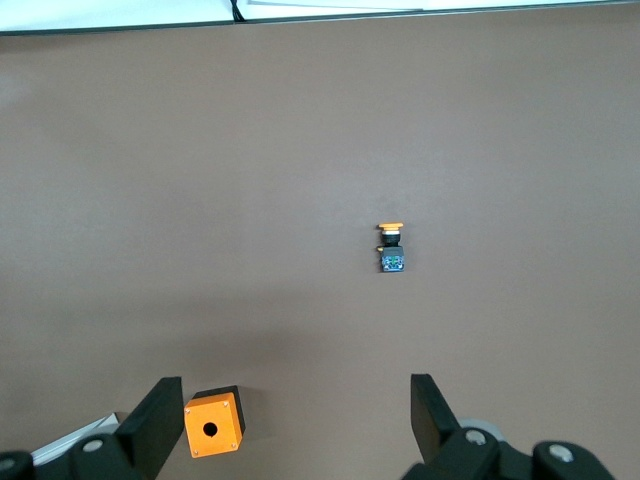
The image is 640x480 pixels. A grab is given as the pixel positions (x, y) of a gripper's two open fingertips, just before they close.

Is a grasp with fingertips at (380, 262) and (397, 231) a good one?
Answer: No

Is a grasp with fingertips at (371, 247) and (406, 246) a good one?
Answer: Yes

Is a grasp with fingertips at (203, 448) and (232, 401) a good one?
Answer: No

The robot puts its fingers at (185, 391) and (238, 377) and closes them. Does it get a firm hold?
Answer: No

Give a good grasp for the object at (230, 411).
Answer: [[189, 424], [245, 415]]

